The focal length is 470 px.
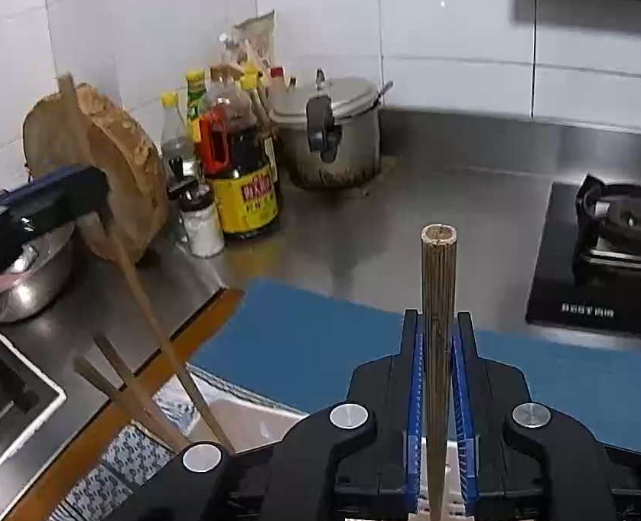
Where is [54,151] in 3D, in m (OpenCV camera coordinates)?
(-0.488, -0.172, 0.734)

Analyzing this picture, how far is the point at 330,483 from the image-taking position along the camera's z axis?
0.071m

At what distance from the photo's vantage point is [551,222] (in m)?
0.726

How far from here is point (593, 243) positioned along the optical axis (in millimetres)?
624

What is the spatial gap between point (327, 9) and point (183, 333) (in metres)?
0.746

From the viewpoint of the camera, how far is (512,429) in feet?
0.248

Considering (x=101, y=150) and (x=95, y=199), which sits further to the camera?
(x=101, y=150)

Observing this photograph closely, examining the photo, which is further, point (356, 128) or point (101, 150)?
point (356, 128)

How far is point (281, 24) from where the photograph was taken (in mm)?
1019

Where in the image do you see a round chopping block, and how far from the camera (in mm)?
(118, 176), 667 mm

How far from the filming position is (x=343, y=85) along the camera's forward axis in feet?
2.950

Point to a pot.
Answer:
(326, 138)

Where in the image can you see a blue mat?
(624, 390)

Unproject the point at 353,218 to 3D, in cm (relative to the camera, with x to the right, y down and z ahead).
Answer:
(5.9, -7.4, 83.0)

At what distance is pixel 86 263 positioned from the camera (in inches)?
32.47

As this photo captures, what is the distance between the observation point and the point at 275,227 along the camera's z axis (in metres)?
0.839

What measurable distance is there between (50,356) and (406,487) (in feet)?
2.312

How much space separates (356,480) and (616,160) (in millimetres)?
924

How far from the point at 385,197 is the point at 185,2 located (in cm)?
57.7
